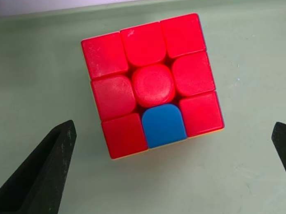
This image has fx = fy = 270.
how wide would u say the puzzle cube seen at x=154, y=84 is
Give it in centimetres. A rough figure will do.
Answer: To fit around the puzzle cube seen at x=154, y=84, the fingers should spread 5 centimeters.
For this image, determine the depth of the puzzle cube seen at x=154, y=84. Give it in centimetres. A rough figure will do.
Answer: The depth of the puzzle cube seen at x=154, y=84 is 12 centimeters.
